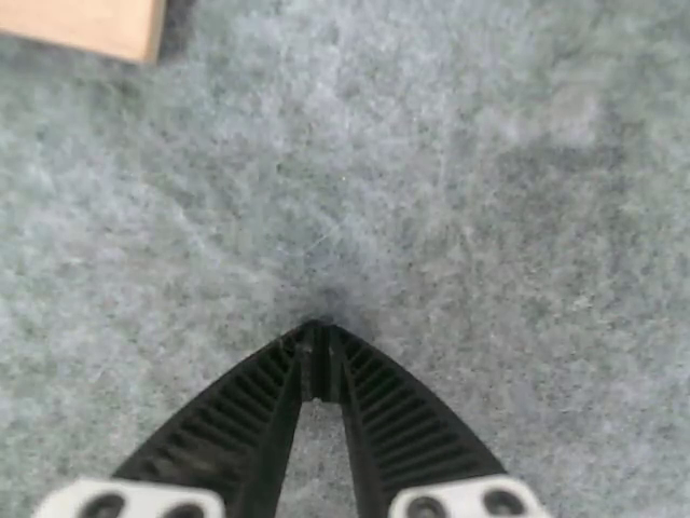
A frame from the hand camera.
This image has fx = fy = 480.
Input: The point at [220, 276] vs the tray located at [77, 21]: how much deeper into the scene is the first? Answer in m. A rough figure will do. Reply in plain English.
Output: About 0.02 meters.
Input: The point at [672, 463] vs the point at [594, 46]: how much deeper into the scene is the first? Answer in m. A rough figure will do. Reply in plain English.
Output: About 0.03 meters.
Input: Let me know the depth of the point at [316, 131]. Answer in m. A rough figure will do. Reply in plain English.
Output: I'd say 0.11 meters.
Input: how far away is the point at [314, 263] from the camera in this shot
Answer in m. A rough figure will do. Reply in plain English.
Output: Somewhere near 0.11 meters.
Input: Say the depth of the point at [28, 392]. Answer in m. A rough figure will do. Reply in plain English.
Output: Roughly 0.12 meters from the viewpoint.
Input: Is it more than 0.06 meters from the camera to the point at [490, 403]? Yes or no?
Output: Yes
